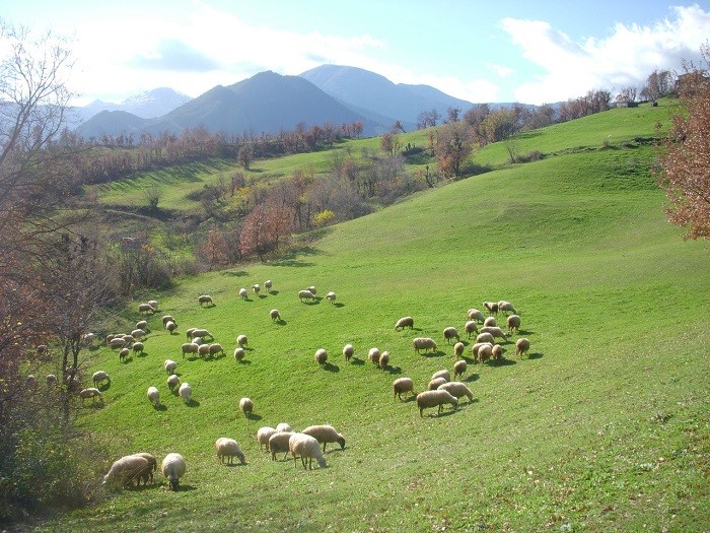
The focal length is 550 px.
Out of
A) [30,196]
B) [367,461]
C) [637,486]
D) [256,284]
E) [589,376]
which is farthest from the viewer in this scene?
[256,284]

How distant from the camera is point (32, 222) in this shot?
14984 mm

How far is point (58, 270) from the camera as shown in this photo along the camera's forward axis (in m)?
15.6

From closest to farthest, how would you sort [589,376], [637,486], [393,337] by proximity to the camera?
[637,486], [589,376], [393,337]

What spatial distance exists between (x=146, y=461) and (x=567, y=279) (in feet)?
133

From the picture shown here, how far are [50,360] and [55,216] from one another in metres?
5.54

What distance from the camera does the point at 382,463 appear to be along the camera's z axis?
61.9 feet

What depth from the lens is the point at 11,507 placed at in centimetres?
1419

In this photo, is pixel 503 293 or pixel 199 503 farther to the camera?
pixel 503 293

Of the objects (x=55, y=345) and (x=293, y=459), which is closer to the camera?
(x=293, y=459)

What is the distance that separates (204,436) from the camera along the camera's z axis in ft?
92.6

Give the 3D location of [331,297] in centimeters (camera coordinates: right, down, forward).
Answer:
(-233, 307, 5350)

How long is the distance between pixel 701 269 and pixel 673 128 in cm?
2775

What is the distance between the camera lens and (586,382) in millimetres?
23625

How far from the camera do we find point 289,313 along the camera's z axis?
51.8 meters

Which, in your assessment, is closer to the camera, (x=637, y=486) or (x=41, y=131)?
(x=637, y=486)

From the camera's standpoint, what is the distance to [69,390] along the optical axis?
82.3 ft

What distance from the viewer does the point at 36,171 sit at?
14.7m

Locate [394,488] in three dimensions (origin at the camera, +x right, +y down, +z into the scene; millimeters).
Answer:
(1078, 6131, 15117)

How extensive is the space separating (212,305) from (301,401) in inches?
1267

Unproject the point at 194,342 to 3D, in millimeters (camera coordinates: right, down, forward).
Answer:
(-12998, 6150, 44281)

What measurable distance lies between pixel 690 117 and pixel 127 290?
68249 millimetres

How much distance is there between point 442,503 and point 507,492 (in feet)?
5.17
